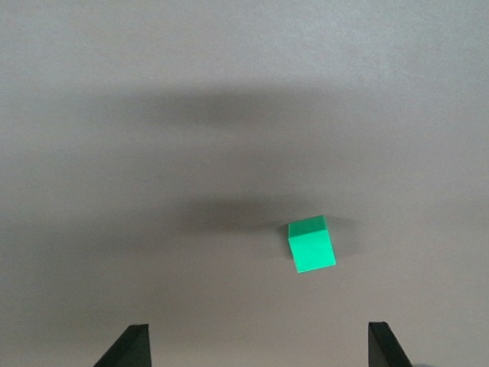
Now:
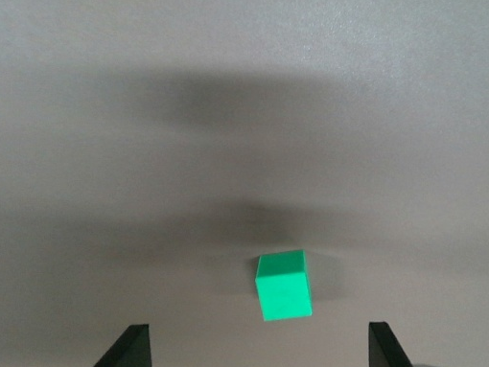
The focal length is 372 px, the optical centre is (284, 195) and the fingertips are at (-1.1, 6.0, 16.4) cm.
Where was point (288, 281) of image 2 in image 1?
[314, 238]
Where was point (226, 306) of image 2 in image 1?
[264, 266]
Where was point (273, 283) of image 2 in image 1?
[302, 241]
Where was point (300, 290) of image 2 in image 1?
[325, 246]
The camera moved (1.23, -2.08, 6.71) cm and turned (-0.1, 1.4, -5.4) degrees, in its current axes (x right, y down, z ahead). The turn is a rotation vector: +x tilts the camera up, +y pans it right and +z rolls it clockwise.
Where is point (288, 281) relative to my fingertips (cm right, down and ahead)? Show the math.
Match in image 1: (314, 238)
Lens distortion: small
With the camera's turn undone = (314, 238) rotated by (0.1, -1.4, 5.4) degrees = (301, 239)
Disparity in y = 239 − 281 = -42 px
Pixels from centre = 239 − 195 = 44 px
Depth = (focal length × move down − pixels from centre × move ahead) ÷ disparity = (372 × (-2.08) − 44 × 6.71) ÷ (-42) = (-773.76 − 295.24) ÷ (-42) = -1069 ÷ (-42) = 25.5 cm
Right of the camera = (x − centre x) × depth ÷ focal length = (288 − 284) × 25.5 ÷ 372 = 0.3 cm
Down from the camera = (y − centre y) × depth ÷ focal length = (281 − 195) × 25.5 ÷ 372 = 5.9 cm
Offset = (right, down, depth) − fingertips = (0.3, 5.9, 25.5) − (-1.1, 6.0, 16.4) = (1.4, -0.1, 9.1) cm
Is that point where the fingertips would close? no
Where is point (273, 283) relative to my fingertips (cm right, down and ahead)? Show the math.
Match in image 1: (302, 241)
Lens distortion: small
With the camera's turn undone = (302, 241) rotated by (0.1, -1.4, 5.4) degrees = (289, 241)
Disparity in y = 241 − 283 = -42 px
Pixels from centre = 241 − 195 = 46 px
Depth = (focal length × move down − pixels from centre × move ahead) ÷ disparity = (372 × (-2.08) − 46 × 6.71) ÷ (-42) = (-773.76 − 308.66) ÷ (-42) = -1082.42 ÷ (-42) = 25.8 cm
Right of the camera = (x − centre x) × depth ÷ focal length = (273 − 284) × 25.8 ÷ 372 = -0.8 cm
Down from the camera = (y − centre y) × depth ÷ focal length = (283 − 195) × 25.8 ÷ 372 = 6.1 cm
Offset = (right, down, depth) − fingertips = (-0.8, 6.1, 25.8) − (-1.1, 6.0, 16.4) = (0.3, 0.1, 9.4) cm
Is that point where the fingertips would close? no
